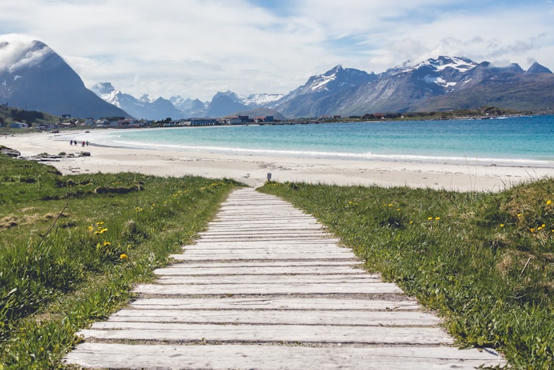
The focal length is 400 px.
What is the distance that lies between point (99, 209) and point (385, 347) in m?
12.4

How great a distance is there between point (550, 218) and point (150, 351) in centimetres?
818

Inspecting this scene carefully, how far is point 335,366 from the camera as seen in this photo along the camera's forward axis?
3321mm

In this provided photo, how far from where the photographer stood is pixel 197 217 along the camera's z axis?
10.5m

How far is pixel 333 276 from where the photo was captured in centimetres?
566

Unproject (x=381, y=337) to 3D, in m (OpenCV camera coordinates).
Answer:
(0.97, 1.42, 3.82)

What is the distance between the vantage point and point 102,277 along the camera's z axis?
5939 millimetres

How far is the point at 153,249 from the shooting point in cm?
718

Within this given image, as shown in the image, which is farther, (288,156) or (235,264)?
(288,156)

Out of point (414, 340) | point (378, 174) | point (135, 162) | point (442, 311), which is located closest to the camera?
point (414, 340)

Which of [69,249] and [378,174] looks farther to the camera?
[378,174]

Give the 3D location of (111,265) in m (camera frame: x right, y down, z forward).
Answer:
(-2.76, 1.34, 6.48)

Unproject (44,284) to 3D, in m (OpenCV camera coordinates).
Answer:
(-3.26, 1.39, 5.42)

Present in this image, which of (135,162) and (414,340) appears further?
(135,162)

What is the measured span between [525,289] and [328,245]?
3055mm

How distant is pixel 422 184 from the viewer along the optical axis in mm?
26417

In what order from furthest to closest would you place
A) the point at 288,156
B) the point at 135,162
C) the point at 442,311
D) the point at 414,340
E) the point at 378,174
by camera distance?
1. the point at 288,156
2. the point at 135,162
3. the point at 378,174
4. the point at 442,311
5. the point at 414,340

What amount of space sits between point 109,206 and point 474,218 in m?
11.8

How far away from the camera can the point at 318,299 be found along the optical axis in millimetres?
4784

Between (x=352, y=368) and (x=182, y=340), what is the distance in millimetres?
1543

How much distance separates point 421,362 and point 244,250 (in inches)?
160

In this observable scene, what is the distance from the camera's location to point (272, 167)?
39446 mm

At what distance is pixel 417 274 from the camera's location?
5.59 m
